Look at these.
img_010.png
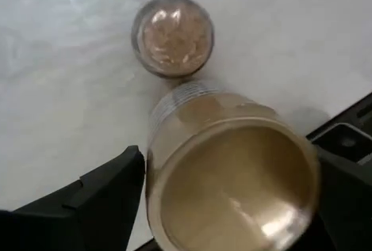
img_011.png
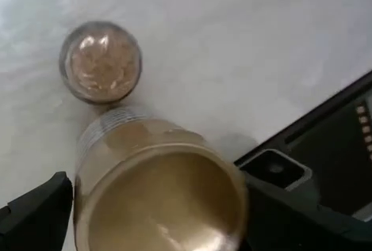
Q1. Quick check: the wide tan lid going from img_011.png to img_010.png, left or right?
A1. Right

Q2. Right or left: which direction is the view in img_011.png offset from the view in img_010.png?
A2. Right

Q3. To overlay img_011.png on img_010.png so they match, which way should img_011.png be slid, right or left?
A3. Right

